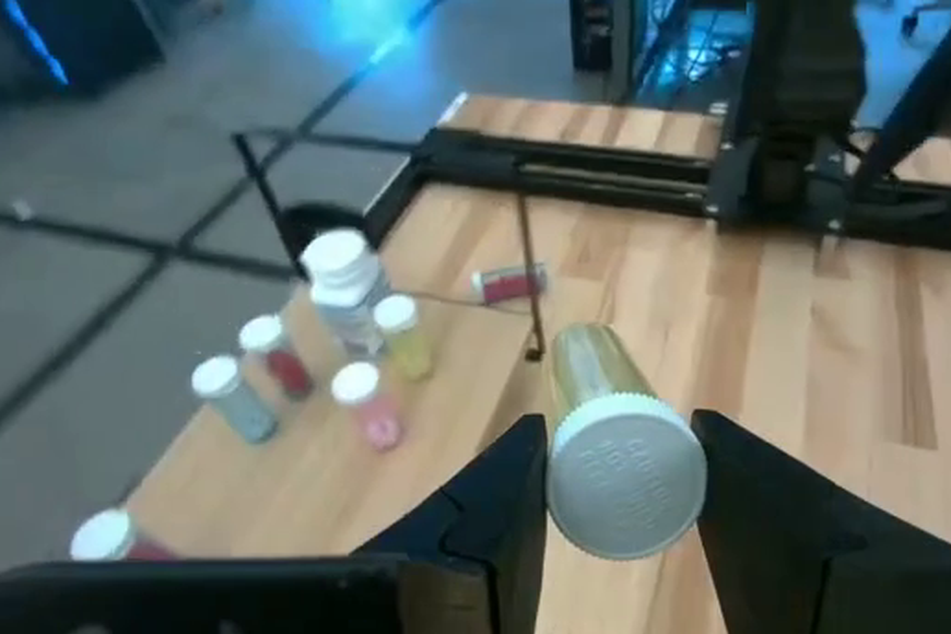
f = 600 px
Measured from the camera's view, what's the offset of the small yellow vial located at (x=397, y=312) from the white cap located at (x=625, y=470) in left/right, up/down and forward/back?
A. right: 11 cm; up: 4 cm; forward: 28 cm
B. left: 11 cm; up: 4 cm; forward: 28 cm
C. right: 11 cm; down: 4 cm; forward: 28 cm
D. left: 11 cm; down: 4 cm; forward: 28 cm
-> B.
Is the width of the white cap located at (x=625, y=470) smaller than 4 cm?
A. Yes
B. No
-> A.
